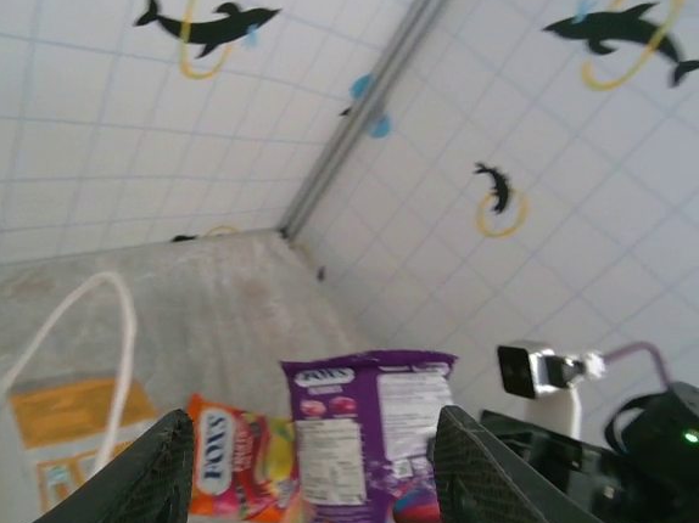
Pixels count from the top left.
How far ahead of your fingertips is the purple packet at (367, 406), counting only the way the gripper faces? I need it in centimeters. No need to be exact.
~19 centimeters
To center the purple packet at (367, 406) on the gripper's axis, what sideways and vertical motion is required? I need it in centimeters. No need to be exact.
right: 4 centimeters, down: 17 centimeters
